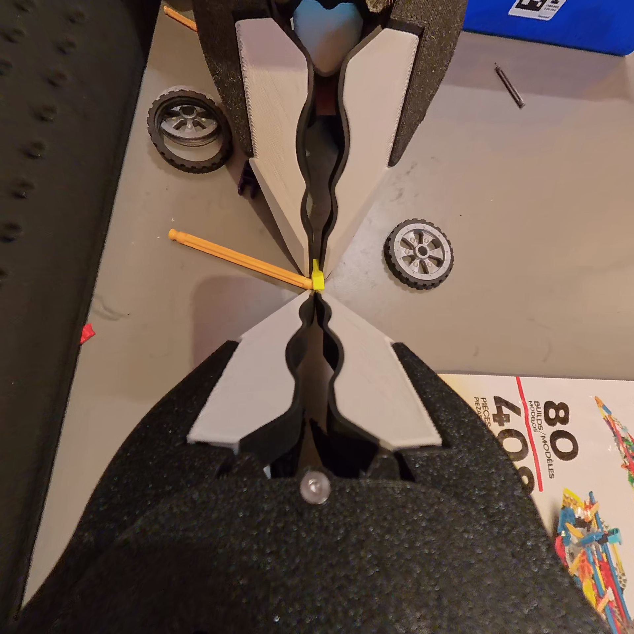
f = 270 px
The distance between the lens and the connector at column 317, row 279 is 5.9 inches.
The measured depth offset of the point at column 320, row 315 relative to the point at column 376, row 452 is 2.4 inches.
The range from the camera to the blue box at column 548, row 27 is 9.0 inches.
